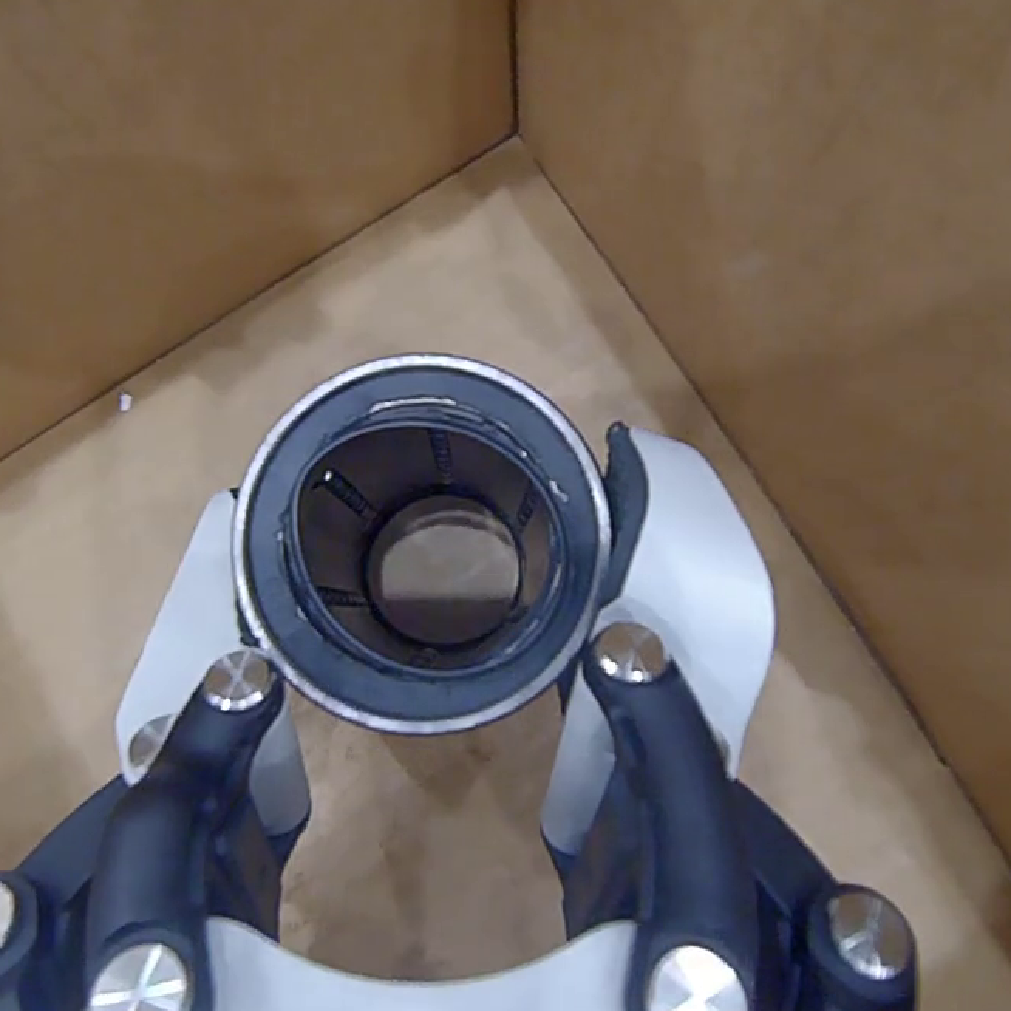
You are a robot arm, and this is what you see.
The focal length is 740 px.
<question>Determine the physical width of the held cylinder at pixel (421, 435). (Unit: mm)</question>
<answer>About 49 millimetres</answer>
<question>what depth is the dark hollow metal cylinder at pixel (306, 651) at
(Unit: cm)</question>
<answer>About 9.7 centimetres</answer>
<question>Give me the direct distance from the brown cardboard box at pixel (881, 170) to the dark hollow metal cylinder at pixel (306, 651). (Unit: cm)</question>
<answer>About 8.9 centimetres</answer>
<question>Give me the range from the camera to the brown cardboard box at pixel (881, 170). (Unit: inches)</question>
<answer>About 3.0 inches</answer>
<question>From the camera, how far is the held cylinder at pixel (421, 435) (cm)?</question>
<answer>About 10.5 centimetres</answer>
